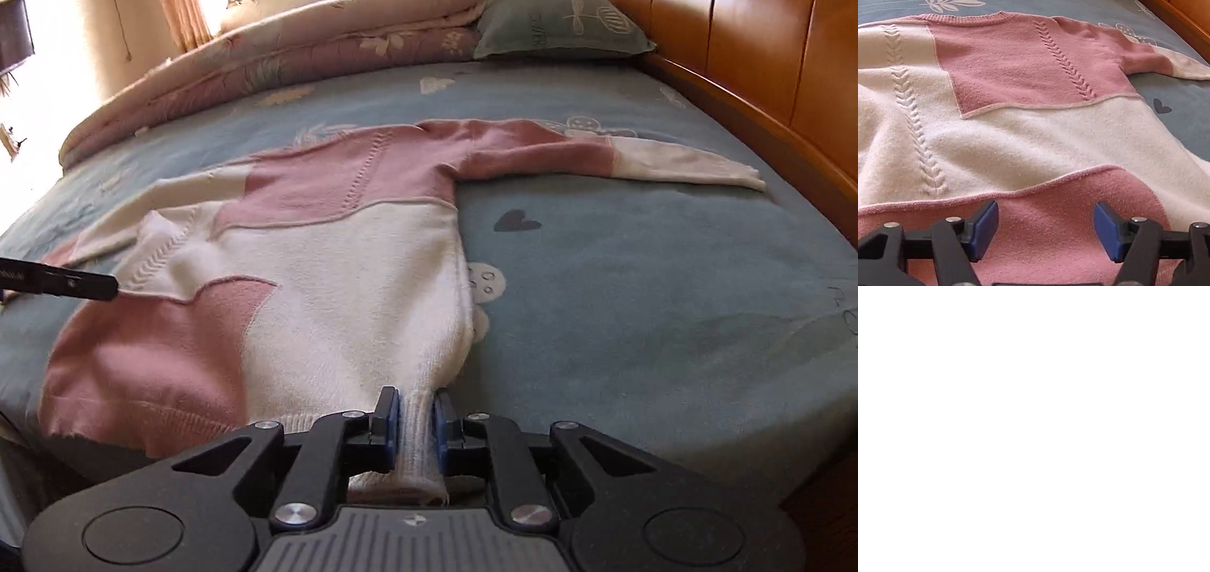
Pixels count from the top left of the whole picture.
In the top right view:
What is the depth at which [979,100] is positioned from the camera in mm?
301

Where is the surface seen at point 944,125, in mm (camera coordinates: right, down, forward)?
(-87, -16, 266)

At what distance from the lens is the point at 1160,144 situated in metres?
0.34

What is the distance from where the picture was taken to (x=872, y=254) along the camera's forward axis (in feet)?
0.26

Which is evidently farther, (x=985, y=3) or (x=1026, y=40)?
(x=985, y=3)

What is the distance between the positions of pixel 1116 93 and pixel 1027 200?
0.738 feet

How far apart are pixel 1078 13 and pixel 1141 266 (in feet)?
2.09

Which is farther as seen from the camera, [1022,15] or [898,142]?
[1022,15]

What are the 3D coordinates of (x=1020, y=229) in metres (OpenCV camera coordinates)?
(-0.011, 0.070, 0.220)

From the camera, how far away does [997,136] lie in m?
0.28

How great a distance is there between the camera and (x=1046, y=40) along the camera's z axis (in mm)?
432

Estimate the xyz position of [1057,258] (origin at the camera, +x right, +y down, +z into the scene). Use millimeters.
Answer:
(19, 94, 216)

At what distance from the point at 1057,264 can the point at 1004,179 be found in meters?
0.09

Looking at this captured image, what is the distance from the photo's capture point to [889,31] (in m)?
0.31

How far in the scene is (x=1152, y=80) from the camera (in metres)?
0.48

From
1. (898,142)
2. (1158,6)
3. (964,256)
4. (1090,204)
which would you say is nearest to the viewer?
(964,256)

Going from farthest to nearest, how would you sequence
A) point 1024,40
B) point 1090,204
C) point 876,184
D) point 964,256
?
point 1024,40, point 1090,204, point 876,184, point 964,256

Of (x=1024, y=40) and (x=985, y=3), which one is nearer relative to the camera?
(x=1024, y=40)

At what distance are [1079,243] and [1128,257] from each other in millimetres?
164

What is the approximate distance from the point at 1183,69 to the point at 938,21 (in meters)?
0.51

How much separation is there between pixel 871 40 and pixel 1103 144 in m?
0.31

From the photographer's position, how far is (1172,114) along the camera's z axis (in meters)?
0.42

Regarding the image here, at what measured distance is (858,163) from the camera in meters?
0.20
